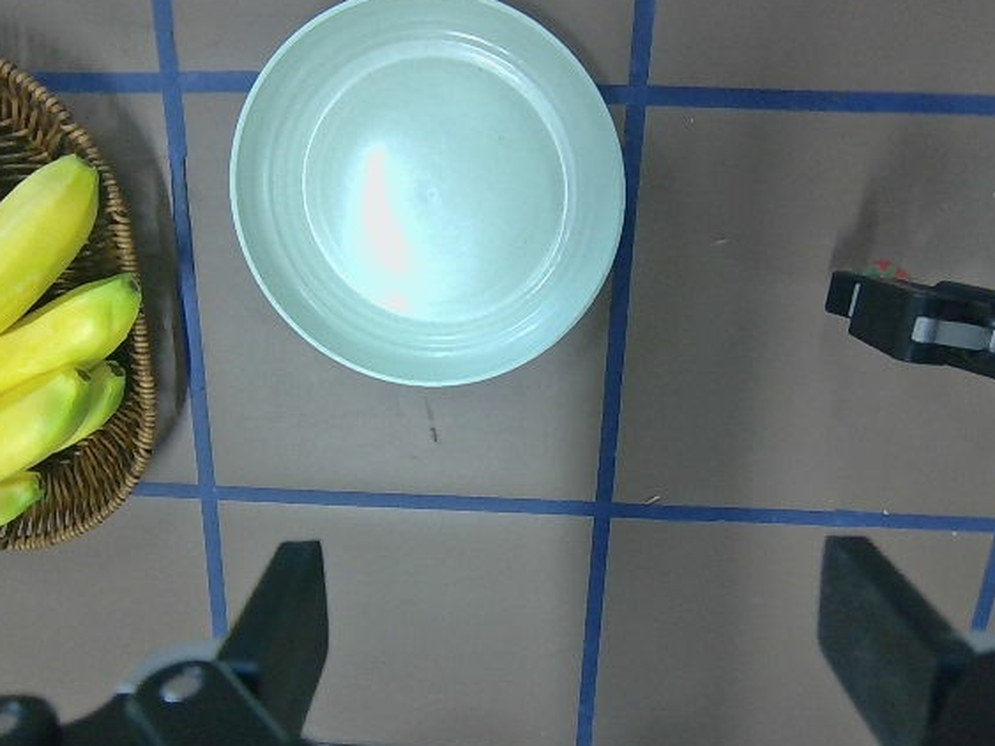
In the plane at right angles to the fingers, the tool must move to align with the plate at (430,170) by 60 mm to the left and 76 mm up.
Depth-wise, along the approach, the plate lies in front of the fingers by 286 mm.
